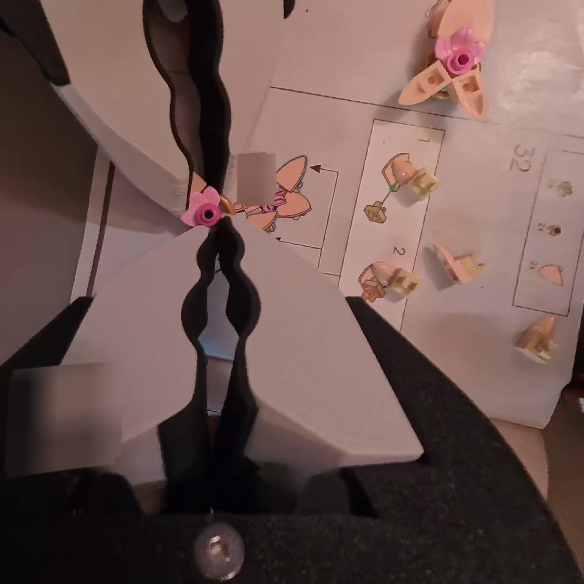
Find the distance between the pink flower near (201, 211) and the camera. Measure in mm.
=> I'd estimate 136 mm.
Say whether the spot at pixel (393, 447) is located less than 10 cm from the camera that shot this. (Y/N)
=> Y
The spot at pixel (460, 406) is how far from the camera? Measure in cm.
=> The depth is 7.9 cm.
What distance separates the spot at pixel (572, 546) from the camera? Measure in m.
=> The spot at pixel (572, 546) sits about 0.176 m away.
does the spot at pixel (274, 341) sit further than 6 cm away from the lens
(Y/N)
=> Y
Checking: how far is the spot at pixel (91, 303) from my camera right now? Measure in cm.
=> Looks like 8.6 cm.
